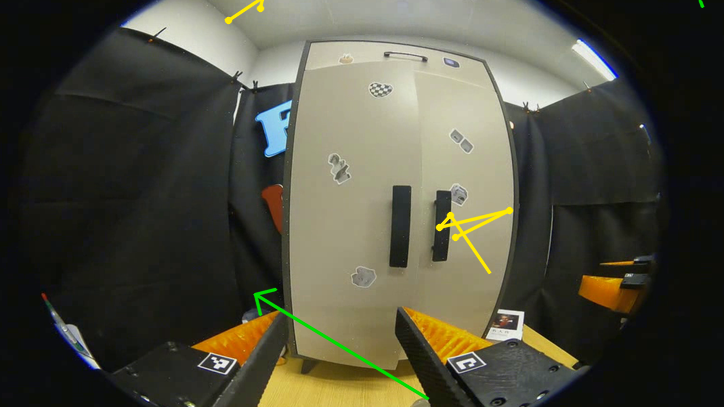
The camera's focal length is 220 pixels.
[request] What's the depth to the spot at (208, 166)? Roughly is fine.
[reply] Looks like 29 inches.
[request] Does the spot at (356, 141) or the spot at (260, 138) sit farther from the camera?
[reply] Farther: the spot at (260, 138)
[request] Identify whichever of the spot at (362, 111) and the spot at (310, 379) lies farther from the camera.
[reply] the spot at (310, 379)
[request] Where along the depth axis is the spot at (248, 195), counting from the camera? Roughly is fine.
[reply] Approximately 37 inches.
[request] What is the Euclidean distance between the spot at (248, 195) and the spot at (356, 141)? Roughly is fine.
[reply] Roughly 31 inches in a straight line.
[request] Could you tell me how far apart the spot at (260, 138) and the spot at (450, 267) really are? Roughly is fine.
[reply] Roughly 40 inches in a straight line.
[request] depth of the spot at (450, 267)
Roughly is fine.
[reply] Looks like 14 inches.
